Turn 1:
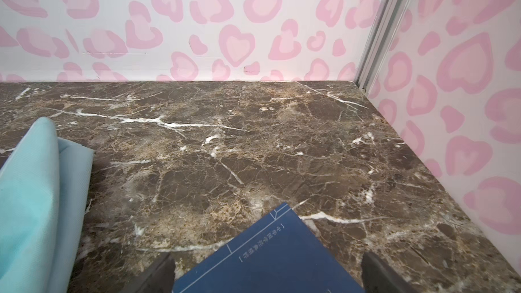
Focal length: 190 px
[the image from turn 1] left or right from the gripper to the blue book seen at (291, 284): Right.
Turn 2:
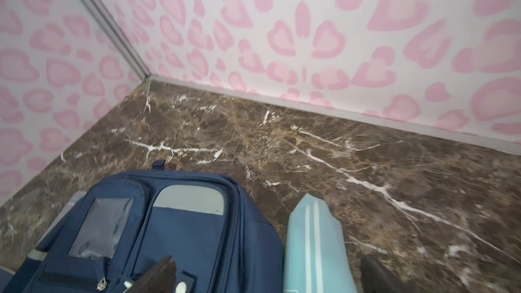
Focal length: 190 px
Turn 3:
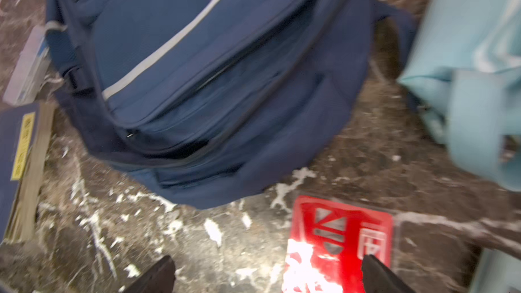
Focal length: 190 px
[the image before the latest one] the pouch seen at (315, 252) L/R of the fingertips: Right.
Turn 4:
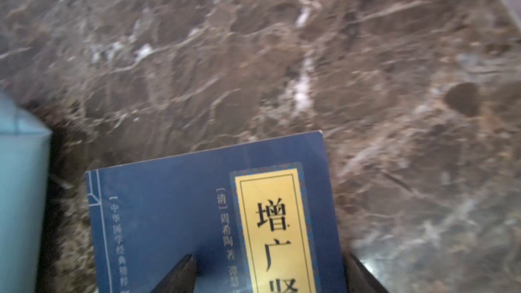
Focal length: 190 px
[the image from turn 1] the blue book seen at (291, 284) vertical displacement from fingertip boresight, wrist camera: Down: 79 mm.
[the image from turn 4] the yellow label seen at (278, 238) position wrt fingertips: Right: 6 mm; up: 9 mm; back: 0 mm.
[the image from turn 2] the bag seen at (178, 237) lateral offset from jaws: Left: 115 mm.
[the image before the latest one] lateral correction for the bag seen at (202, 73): Left: 50 mm.
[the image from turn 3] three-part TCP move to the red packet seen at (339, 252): Right: 61 mm; down: 59 mm; forward: 40 mm.
